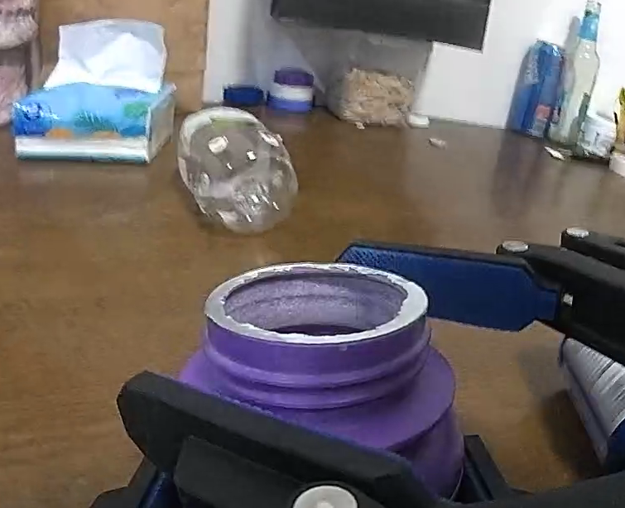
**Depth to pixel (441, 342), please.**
26cm.

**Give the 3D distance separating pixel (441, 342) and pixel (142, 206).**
23cm.

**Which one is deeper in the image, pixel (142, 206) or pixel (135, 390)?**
Pixel (142, 206).

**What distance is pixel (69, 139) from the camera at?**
40cm.

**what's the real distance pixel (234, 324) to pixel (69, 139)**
39cm.

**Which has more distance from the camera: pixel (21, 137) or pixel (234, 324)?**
Pixel (21, 137).

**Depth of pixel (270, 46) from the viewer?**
65cm.

